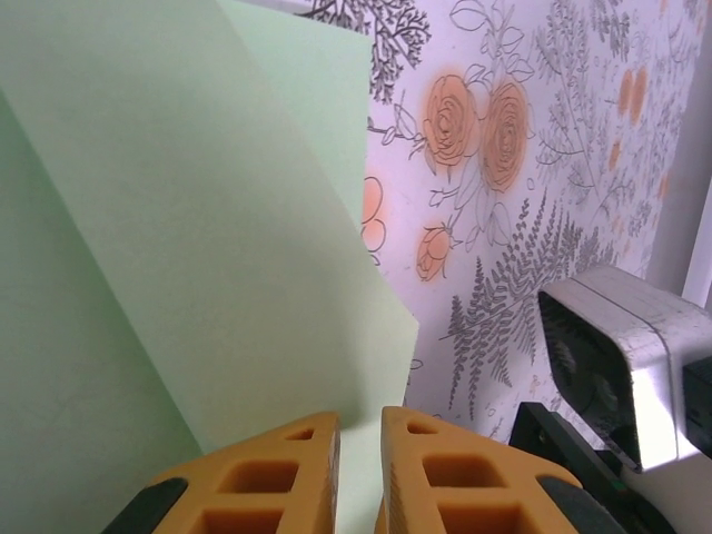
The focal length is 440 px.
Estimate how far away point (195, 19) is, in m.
0.068
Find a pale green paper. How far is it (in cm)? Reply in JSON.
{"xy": [220, 236], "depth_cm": 7.5}
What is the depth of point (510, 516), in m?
0.059
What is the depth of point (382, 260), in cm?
12.0
